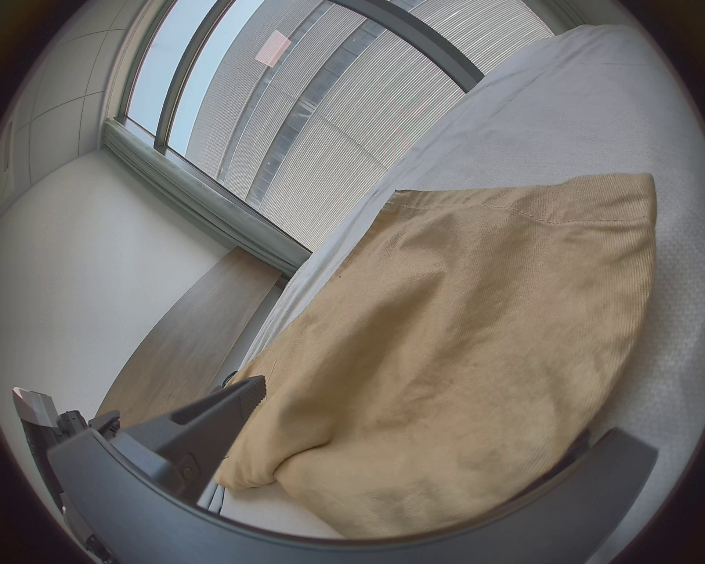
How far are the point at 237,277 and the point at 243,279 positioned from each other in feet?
0.145

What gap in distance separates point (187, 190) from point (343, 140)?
1.055 meters

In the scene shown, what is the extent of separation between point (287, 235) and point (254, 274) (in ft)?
1.138

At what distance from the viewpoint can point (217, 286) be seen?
3.222 feet

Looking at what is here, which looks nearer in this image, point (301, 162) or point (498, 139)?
point (498, 139)

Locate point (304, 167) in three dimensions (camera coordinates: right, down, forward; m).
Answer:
(-0.281, -0.693, 1.024)

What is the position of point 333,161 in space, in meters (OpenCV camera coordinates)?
(-0.101, -0.697, 0.981)

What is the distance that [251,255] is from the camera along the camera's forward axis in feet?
4.142

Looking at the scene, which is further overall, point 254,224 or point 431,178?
point 254,224

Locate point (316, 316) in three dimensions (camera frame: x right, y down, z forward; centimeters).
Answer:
(-3.5, 3.3, 18.5)

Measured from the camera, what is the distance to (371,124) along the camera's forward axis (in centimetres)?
82.3

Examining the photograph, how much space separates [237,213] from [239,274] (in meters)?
0.394

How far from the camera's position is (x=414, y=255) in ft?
0.365

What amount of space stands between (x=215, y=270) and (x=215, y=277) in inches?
2.24

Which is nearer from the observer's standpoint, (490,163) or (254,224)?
(490,163)

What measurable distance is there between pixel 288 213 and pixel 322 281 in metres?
1.005

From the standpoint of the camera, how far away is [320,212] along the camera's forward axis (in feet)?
3.877

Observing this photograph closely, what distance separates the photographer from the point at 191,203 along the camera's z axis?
1.003m

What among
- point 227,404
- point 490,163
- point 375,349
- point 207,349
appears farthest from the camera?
point 207,349

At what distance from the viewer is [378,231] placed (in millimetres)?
212

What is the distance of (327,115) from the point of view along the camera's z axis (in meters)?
0.814

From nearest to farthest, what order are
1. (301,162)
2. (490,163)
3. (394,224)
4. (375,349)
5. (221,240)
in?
(375,349), (490,163), (394,224), (301,162), (221,240)

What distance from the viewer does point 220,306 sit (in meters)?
0.929
